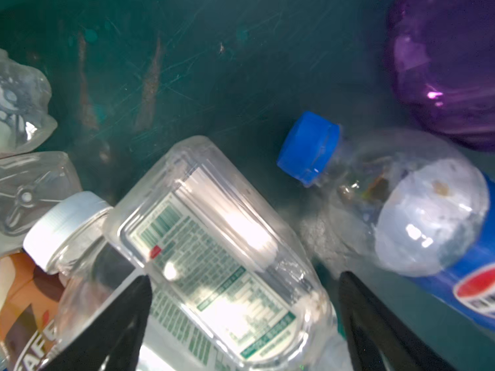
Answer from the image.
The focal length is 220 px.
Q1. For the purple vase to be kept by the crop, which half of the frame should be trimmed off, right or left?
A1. left

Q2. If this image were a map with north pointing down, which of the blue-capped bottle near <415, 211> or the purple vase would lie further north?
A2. the blue-capped bottle

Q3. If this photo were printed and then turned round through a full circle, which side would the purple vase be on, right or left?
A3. right

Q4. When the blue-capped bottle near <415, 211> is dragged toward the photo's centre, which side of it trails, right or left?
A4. right

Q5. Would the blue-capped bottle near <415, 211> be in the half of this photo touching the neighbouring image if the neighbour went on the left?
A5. no

